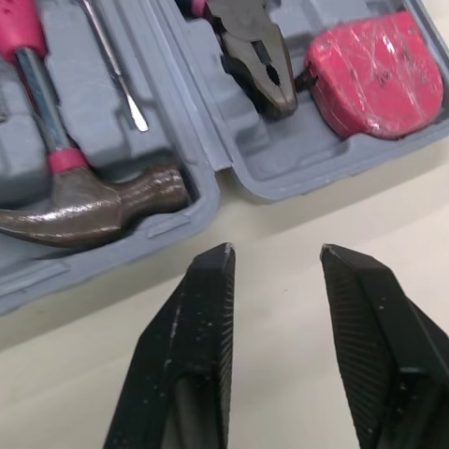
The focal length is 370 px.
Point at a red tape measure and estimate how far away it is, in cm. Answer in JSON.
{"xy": [372, 76], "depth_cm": 15.8}
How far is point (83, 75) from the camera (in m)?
0.136
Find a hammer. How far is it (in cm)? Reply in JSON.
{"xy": [73, 210], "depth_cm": 12.3}
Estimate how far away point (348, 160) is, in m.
0.152
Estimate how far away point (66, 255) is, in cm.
12.9
